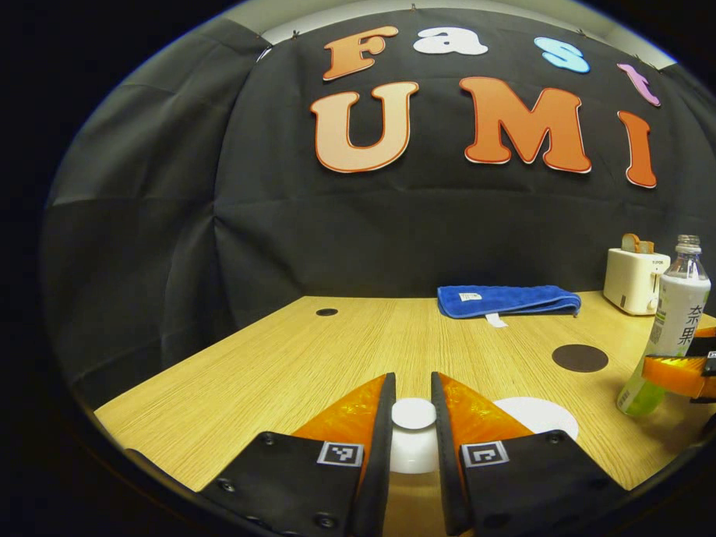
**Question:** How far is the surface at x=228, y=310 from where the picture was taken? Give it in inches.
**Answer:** The distance between the lens and the surface at x=228, y=310 is 29.8 in.

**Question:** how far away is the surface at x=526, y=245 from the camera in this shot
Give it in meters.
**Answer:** Looking through the camera, the surface at x=526, y=245 is about 0.534 m away.

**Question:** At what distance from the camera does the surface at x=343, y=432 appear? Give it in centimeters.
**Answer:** Looking through the camera, the surface at x=343, y=432 is about 8.3 cm away.

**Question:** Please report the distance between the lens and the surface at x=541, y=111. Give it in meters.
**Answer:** Relative to the camera, the surface at x=541, y=111 sits at a depth of 0.397 m.

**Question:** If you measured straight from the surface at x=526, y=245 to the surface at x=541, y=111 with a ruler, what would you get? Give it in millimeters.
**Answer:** The distance from the surface at x=526, y=245 to the surface at x=541, y=111 is 439 mm.

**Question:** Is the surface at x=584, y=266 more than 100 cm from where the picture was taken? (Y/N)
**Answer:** N

